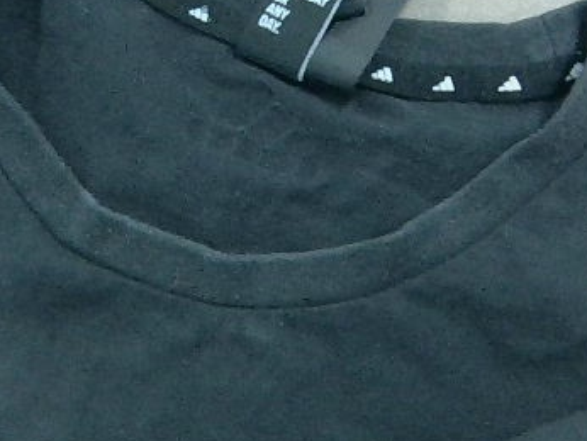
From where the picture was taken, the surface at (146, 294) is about 8.8 in away.
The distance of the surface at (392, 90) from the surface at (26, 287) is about 4.8 in.
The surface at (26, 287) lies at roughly 8.8 in from the camera.
